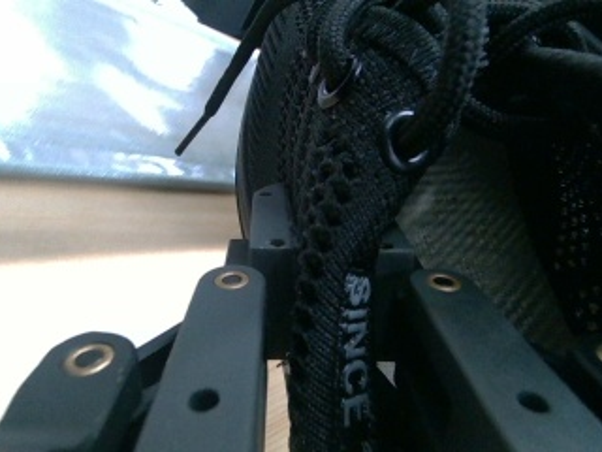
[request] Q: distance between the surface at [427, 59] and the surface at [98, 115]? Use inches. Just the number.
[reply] 11
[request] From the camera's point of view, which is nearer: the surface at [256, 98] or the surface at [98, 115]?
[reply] surface at [256, 98]
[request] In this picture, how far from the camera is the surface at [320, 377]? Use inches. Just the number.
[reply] 3
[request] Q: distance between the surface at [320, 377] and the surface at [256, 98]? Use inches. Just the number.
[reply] 5
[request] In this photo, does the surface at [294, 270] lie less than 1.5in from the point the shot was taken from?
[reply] No.
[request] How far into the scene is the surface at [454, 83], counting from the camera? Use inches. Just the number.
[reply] 3
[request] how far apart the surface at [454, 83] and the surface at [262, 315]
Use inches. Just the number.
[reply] 2
